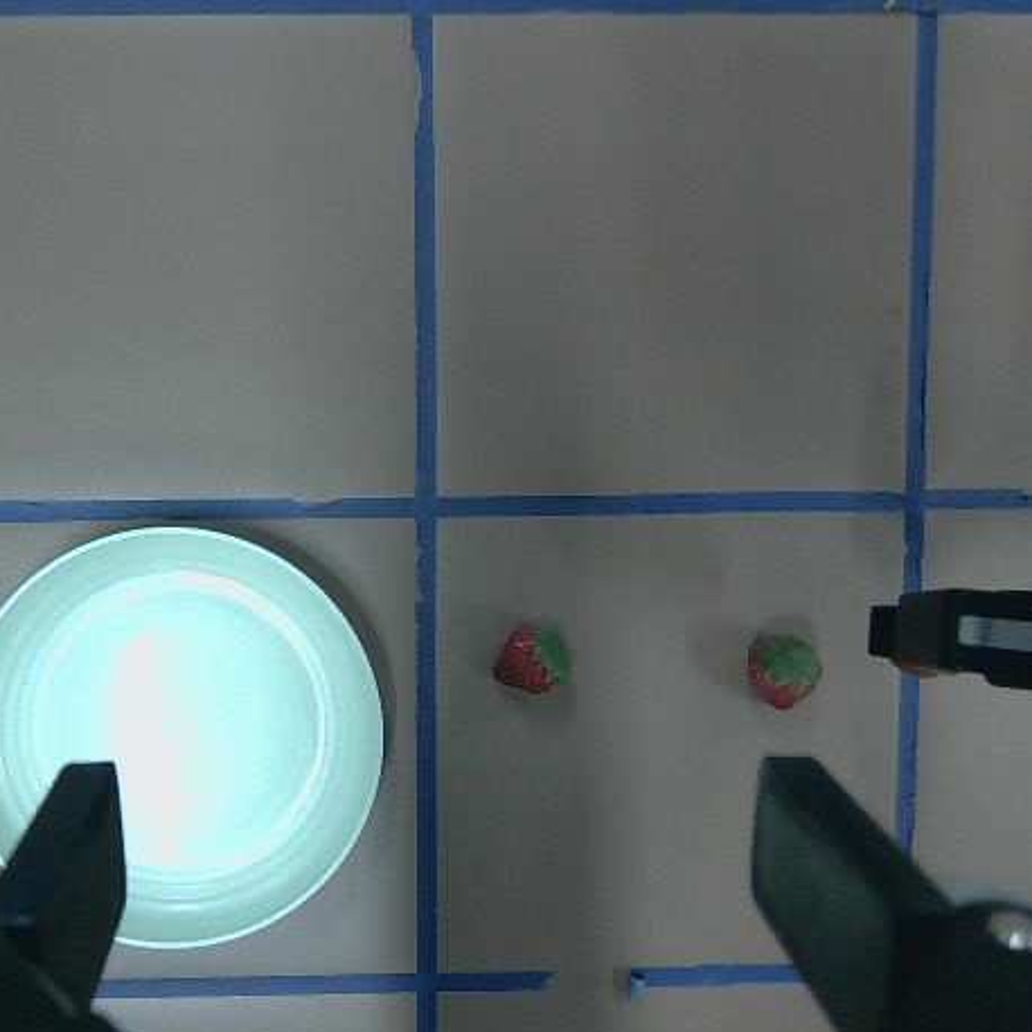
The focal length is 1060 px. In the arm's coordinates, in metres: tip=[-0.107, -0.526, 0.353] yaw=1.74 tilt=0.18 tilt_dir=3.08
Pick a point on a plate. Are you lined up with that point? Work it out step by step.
Plate: at (174, 654)
Spot straight below the gripper: (373, 592)
Gap right in the image ≈ -0.096 m
Gap up in the image ≈ -0.027 m
Image right, in the arm's axes = (cos(yaw), sin(yaw)) = (cos(1.74), sin(1.74)) = (-0.168, 0.986)
Image up, in the arm's axes = (-sin(yaw), cos(yaw)) = (-0.986, -0.168)
Move = gap right * image right + gap up * image up = -0.096 * (-0.168, 0.986) + (-0.027) * (-0.986, -0.168) = (0.043, -0.090) m
Target = tip + move = (-0.107, -0.526) + (0.043, -0.090) = (-0.064, -0.616) m
Distance to move = sqrt(0.043^2 + (-0.090)^2) = 0.100 m
Lined up (within 0.02 m)? 0.100 >= 0.02, so no
